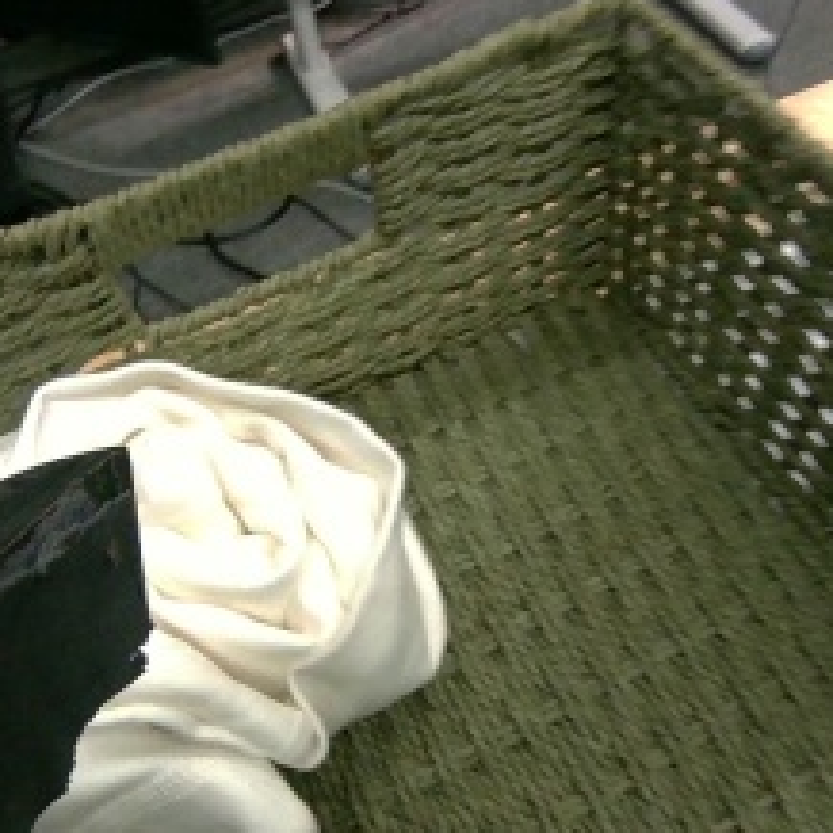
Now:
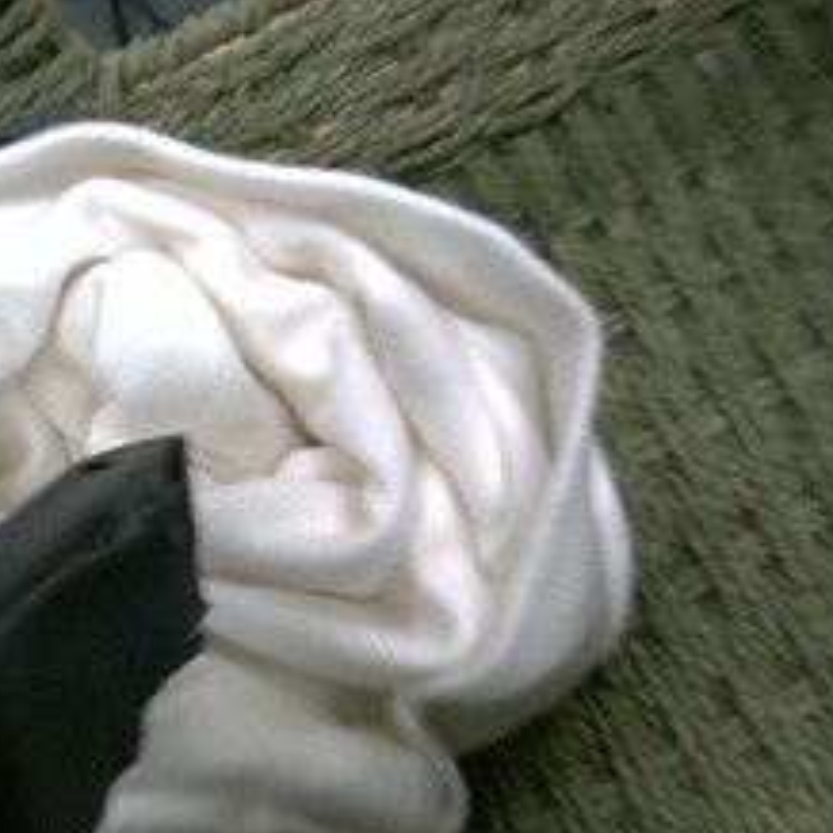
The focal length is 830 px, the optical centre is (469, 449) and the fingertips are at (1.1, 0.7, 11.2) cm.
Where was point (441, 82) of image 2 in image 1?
[342, 344]
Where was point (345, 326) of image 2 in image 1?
[274, 469]
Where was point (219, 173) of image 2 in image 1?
[213, 387]
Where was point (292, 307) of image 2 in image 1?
[244, 458]
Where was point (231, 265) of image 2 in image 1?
[214, 435]
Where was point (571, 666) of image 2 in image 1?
[396, 671]
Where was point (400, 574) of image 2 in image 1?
[294, 605]
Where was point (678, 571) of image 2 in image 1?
[478, 636]
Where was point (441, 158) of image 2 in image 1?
[344, 388]
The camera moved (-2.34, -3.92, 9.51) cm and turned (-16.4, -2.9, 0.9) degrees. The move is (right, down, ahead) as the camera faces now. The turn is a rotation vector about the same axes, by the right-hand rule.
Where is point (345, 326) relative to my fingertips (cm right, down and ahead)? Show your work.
Same point in image 1: (274, 469)
Lens distortion: small
With the camera's turn undone = (274, 469) rotated by (16.4, 2.9, -0.9) degrees = (311, 230)
Disparity in y = 230 - 326 = -96 px
Pixels from centre = 230 - 449 = -219 px
Depth = (focal length * move down - pixels from centre * move ahead) / disparity = (830 * (-3.92) - (-219) * 9.51) / (-96) = (-3253.6 - (-2082.69)) / (-96) = -1170.91 / (-96) = 12.2 cm
Right of the camera = (x - centre x) * depth / focal length = (345 - 469) * 12.2 / 830 = -1.8 cm
Down from the camera = (y - centre y) * depth / focal length = (326 - 449) * 12.2 / 830 = -1.8 cm
From the fingertips = (right, down, depth) - fingertips = (-1.8, -1.8, 12.2) - (1.1, 0.7, 11.2) = (-2.9, -2.5, 1.0) cm
Between the fingers? no
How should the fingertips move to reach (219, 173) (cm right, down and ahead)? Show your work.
Same point in image 1: (213, 387)
Lens distortion: small
With the camera's turn undone = (213, 387) rotated by (16.4, 2.9, -0.9) degrees = (241, 143)
Disparity in y = 143 - 173 = -30 px
Pixels from centre = 143 - 449 = -306 px
Depth = (focal length * move down - pixels from centre * move ahead) / disparity = (830 * (-3.92) - (-306) * 9.51) / (-30) = (-3253.6 - (-2910.06)) / (-30) = -343.54 / (-30) = 11.5 cm
Right of the camera = (x - centre x) * depth / focal length = (219 - 469) * 11.5 / 830 = -3.5 cm
Down from the camera = (y - centre y) * depth / focal length = (173 - 449) * 11.5 / 830 = -3.8 cm
From the fingertips = (right, down, depth) - fingertips = (-3.5, -3.8, 11.5) - (1.1, 0.7, 11.2) = (-4.6, -4.5, 0.3) cm
Between the fingers? no
